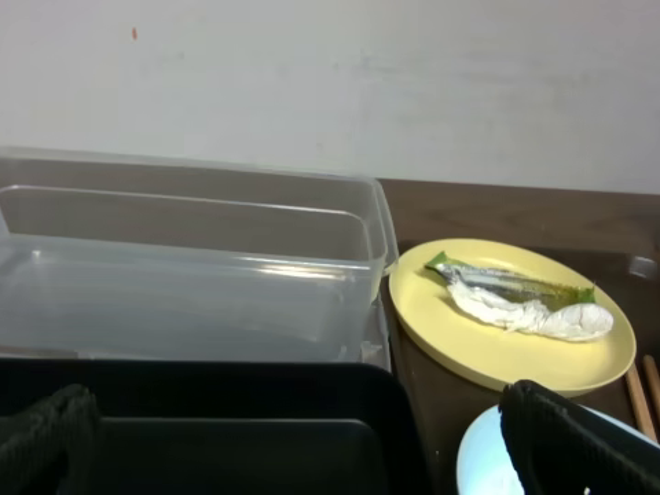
For my depth test, please say which of the surface at 255,95 and the surface at 637,384 is the farther object. Reply in plain English.
Answer:
The surface at 255,95 sits farther back.
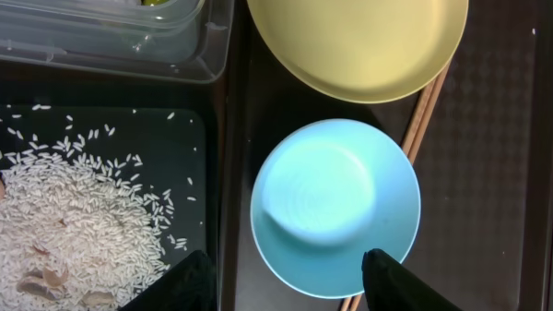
For my depth test, please say which of the surface at 298,228 and the surface at 520,50 is the farther object. Reply in plain English.
Answer:
The surface at 520,50 sits farther back.
